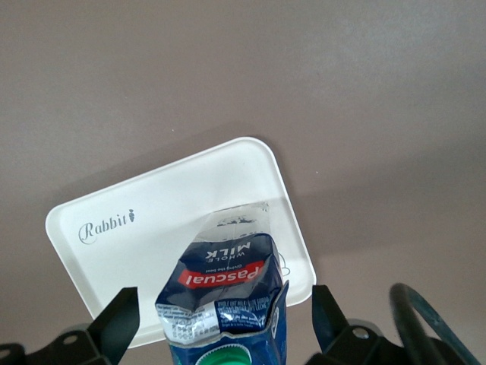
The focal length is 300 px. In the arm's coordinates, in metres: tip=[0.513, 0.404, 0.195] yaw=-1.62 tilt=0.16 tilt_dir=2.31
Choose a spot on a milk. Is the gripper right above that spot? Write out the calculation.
Milk: at (228, 292)
Where the gripper would land: (225, 290)
Offset right in the image ≈ 0.002 m
Offset up in the image ≈ -0.001 m
Image right, in the arm's axes = (cos(yaw), sin(yaw)) = (cos(-1.62), sin(-1.62)) = (-0.049, -0.999)
Image up, in the arm's axes = (-sin(yaw), cos(yaw)) = (0.999, -0.049)
Move = offset right × image right + offset up × image up = 0.002 × (-0.049, -0.999) + (-0.001) × (0.999, -0.049) = (-0.001, -0.002) m
New position = tip + move = (0.513, 0.404) + (-0.001, -0.002) = (0.512, 0.402) m
Length of the move = √((-0.001)² + (-0.002)²) = 0.002 m
Lined up (within 0.02 m)? 0.002 < 0.02, so yes
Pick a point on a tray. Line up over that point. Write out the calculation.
Tray: at (152, 220)
Where the gripper would land: (225, 290)
Offset right in the image ≈ -0.122 m
Offset up in the image ≈ -0.029 m (measured in the arm's xy plane; from this camera angle, the point appears above the landing spot)
Image right, in the arm's axes = (cos(yaw), sin(yaw)) = (cos(-1.62), sin(-1.62)) = (-0.049, -0.999)
Image up, in the arm's axes = (-sin(yaw), cos(yaw)) = (0.999, -0.049)
Move = offset right × image right + offset up × image up = -0.122 × (-0.049, -0.999) + (-0.029) × (0.999, -0.049) = (-0.023, 0.123) m
New position = tip + move = (0.513, 0.404) + (-0.023, 0.123) = (0.490, 0.527) m
Length of the move = √((-0.023)² + 0.123²) = 0.125 m
Lined up already (within 0.02 m)? 0.125 ≥ 0.02, so no
